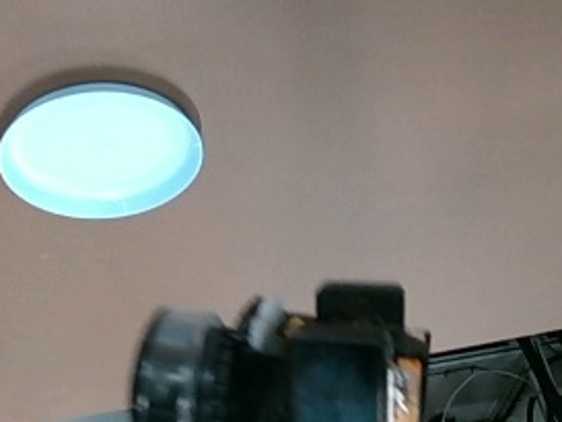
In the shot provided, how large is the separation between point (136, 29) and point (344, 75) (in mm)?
192

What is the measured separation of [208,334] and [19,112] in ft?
1.338

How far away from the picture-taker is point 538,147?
85.5cm

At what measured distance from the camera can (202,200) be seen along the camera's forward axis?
2.722 ft

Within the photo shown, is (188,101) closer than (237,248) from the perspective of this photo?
Yes

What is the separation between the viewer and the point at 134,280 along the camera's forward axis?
944 mm

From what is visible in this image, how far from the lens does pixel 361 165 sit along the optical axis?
0.828 metres

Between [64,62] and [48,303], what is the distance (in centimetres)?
40.7

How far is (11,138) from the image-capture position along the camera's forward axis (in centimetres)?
68.5

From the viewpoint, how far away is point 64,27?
24.00 inches

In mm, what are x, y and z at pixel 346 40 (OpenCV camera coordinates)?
(55, -144, 673)

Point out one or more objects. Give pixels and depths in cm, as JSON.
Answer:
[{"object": "held switch", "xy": [198, 365], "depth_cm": 33.3}]

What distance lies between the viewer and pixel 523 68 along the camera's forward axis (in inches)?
29.30

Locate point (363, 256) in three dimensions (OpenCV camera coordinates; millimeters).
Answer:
(101, 56, 988)

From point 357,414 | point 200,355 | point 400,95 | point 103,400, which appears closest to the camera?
point 357,414

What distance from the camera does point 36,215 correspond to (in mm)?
801

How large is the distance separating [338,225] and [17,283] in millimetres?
374

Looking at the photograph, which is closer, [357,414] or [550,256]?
[357,414]
